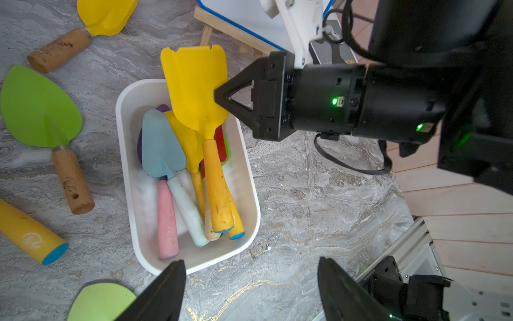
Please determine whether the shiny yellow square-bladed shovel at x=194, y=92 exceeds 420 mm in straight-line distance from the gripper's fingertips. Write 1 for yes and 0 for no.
0
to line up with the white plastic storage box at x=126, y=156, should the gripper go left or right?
left
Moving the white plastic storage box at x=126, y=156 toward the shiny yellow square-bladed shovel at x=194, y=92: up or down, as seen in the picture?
up
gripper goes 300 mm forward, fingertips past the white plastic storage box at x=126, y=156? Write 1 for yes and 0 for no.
1
